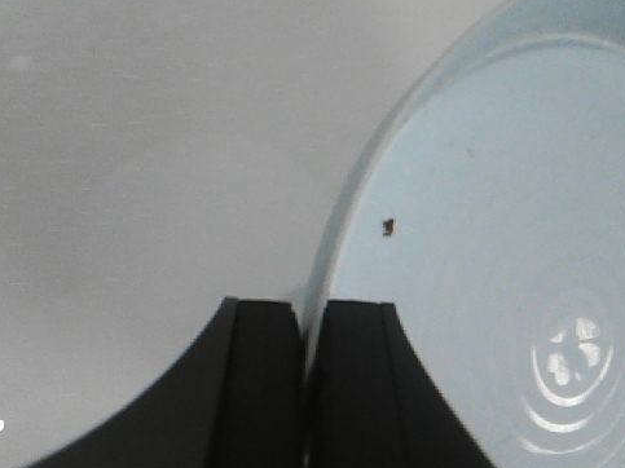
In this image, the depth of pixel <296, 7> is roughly 273 millimetres.
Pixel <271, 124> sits 268 millimetres from the camera.
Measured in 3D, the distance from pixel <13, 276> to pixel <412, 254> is 145 millimetres.
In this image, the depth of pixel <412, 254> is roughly 147 millimetres.
